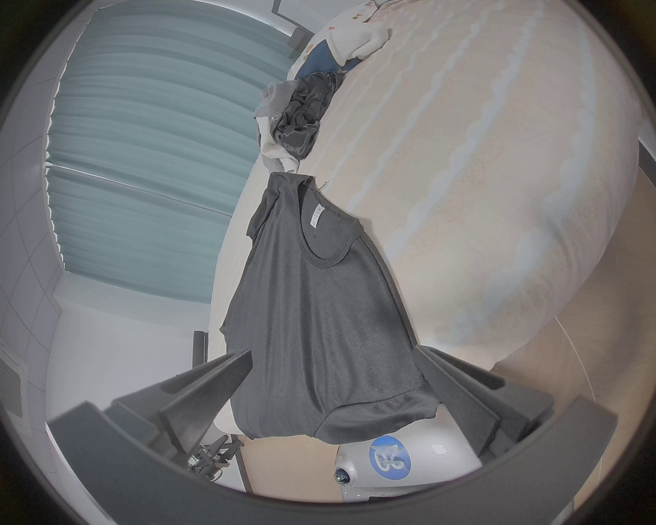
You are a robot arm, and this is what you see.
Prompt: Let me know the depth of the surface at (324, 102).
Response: 0.326 meters

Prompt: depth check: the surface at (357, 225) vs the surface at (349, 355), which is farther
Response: the surface at (357, 225)

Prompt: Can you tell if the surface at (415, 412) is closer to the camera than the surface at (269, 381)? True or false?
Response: true

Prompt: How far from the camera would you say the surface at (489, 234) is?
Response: 0.084 meters

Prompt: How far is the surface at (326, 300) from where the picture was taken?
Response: 0.183 meters

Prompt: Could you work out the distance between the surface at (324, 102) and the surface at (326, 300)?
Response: 0.438 meters

